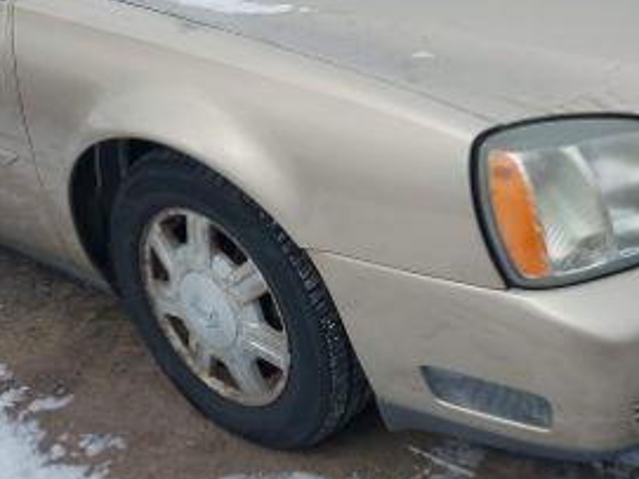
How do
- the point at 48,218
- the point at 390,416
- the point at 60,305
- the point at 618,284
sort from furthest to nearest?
the point at 60,305, the point at 48,218, the point at 390,416, the point at 618,284

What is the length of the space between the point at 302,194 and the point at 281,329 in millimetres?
401

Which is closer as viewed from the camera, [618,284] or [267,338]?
[618,284]

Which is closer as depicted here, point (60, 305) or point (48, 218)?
point (48, 218)

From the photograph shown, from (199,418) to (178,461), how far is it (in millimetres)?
155

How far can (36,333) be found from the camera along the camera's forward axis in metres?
3.31

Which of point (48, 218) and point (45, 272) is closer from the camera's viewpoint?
point (48, 218)

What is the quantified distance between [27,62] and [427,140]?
109 centimetres

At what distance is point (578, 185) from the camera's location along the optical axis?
1997 millimetres

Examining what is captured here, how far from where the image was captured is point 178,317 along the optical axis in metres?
2.72

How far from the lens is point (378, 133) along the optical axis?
206cm

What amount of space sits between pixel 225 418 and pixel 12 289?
1.12m

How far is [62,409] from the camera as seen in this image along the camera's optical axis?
298cm

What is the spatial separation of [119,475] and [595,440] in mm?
1130

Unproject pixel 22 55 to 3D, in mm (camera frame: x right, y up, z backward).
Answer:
(-673, 416, -2667)

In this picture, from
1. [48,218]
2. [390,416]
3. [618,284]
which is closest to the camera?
[618,284]

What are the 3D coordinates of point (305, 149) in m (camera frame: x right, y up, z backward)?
(-0.03, 0.16, -2.16)

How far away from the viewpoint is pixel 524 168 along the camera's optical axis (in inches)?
77.8

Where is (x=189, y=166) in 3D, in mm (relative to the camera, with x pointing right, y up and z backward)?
(-265, 149, -2426)

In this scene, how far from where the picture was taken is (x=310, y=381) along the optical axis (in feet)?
7.95

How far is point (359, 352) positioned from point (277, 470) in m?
0.50

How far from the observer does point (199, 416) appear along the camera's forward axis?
2.87 m

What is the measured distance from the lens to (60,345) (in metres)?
3.24
